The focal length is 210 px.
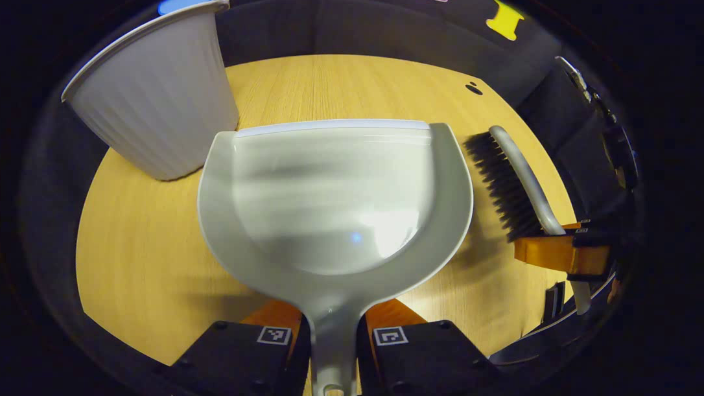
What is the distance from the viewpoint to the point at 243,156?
14.0 centimetres

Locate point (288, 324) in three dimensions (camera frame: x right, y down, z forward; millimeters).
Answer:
(-29, 69, 78)

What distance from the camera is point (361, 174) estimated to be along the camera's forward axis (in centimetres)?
14.9

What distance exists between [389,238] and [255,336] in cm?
10.9

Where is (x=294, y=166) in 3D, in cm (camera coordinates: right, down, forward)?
(-4.1, -2.7, 14.4)

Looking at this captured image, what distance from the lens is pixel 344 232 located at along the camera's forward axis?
14.0 cm

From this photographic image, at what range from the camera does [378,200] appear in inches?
5.80

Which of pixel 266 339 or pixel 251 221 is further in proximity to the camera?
pixel 251 221

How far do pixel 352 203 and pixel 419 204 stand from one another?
5.0 cm

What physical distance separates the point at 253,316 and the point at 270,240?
0.203 feet

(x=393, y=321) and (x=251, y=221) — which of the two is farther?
(x=251, y=221)

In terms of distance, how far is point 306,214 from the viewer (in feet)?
0.46

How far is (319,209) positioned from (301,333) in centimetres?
9.2

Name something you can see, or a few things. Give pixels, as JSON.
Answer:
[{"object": "white ribbed bin", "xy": [153, 102]}]

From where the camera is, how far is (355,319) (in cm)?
8.9

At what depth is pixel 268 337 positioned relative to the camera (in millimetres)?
60

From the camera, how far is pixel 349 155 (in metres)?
0.15

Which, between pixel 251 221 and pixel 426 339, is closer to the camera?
pixel 426 339
